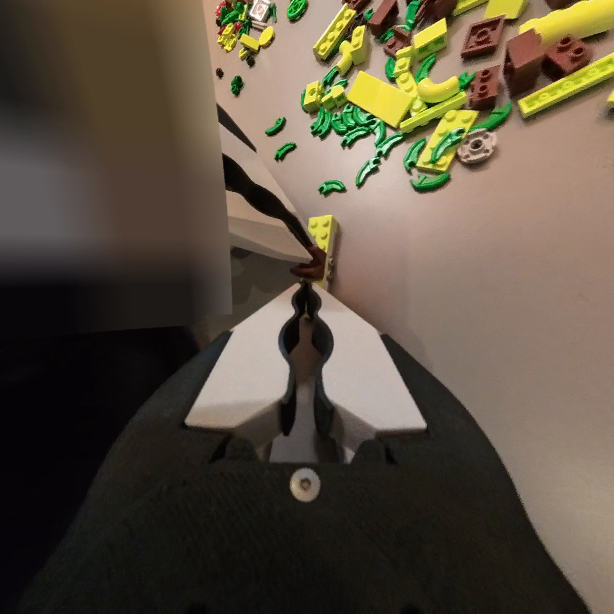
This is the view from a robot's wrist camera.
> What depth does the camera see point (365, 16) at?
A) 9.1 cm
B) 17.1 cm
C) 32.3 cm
B
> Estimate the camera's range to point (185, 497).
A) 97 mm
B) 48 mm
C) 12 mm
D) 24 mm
B
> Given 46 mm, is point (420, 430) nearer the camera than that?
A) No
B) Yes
A
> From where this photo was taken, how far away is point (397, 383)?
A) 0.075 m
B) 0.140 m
A
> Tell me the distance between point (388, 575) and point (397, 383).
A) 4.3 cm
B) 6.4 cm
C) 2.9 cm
A
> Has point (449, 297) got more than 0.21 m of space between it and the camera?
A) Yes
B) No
B
